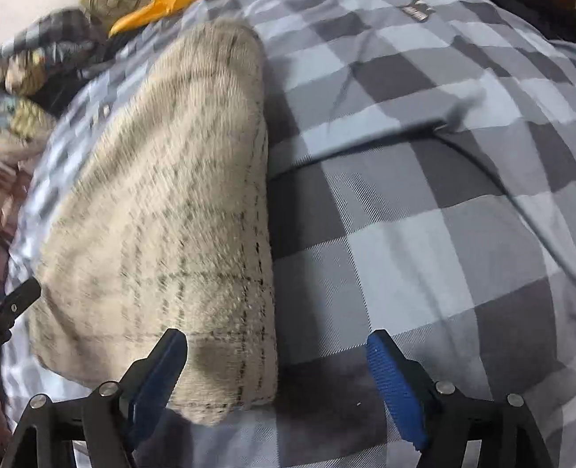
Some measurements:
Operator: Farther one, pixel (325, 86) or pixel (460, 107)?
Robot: pixel (325, 86)
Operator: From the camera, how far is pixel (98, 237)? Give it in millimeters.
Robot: 170
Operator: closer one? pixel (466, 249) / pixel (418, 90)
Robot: pixel (466, 249)
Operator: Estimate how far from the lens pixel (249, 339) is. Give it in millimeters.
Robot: 138
